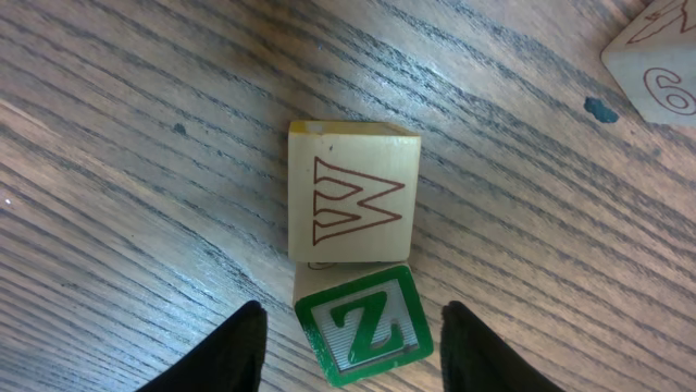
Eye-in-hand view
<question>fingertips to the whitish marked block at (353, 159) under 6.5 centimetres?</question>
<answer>Yes.</answer>
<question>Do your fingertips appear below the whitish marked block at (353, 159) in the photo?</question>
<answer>Yes.</answer>
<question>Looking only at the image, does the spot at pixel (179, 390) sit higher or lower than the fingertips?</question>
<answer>Lower.</answer>
